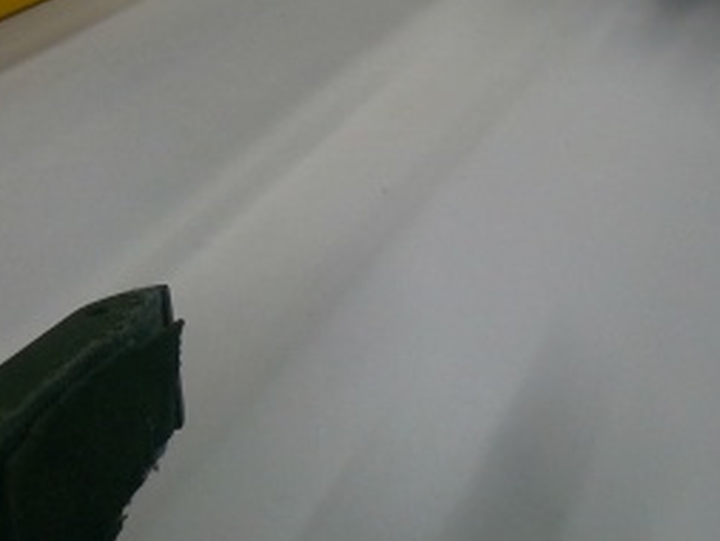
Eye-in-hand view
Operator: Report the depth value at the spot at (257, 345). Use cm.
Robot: 16.5cm.
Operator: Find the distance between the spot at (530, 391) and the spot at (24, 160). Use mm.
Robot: Estimated: 166mm.
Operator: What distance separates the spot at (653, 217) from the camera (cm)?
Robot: I'd estimate 20.2cm.
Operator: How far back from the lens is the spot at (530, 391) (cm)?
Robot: Approximately 16.1cm.
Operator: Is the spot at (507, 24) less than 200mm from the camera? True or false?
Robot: False
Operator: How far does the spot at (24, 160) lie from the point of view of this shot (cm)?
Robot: Estimated at 20.0cm.
